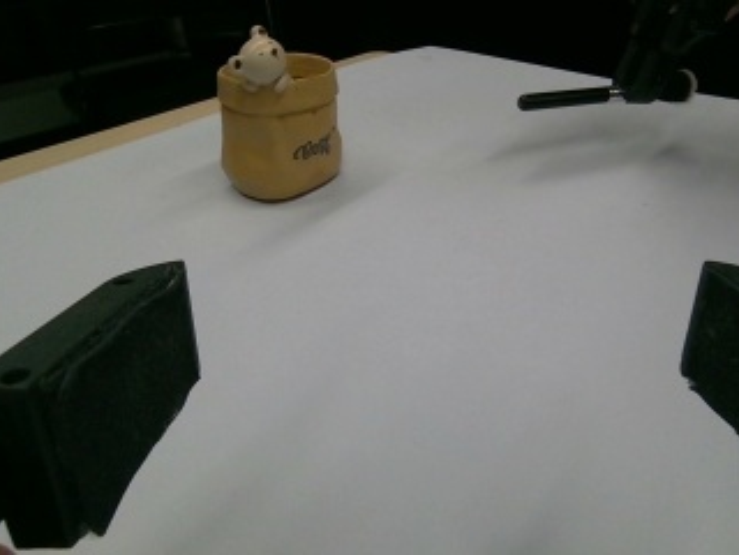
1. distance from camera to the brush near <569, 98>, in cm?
Roughly 37.2 cm.
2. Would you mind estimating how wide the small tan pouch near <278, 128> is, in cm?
Roughly 7.2 cm.
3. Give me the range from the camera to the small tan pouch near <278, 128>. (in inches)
Roughly 12.2 in.
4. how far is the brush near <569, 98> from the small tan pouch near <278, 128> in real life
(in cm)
Roughly 21.5 cm.
